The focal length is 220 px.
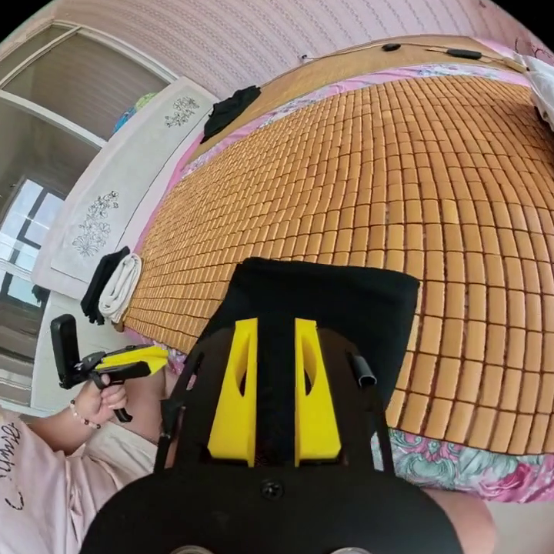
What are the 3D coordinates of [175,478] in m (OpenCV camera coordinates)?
(-0.027, 0.050, 0.035)

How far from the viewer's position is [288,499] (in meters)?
0.032

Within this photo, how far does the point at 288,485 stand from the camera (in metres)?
0.036

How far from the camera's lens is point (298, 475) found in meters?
0.038

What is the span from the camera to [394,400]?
0.593ft

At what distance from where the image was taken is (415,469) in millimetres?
136

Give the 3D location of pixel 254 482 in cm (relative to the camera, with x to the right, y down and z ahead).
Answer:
(-0.6, 4.9, 3.6)

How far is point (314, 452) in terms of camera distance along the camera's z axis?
1.90 inches

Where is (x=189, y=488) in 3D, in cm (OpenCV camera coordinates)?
(-2.2, 5.1, 3.3)

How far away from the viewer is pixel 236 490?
34mm

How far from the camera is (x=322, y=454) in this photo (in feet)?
0.157

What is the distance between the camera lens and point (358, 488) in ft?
0.111
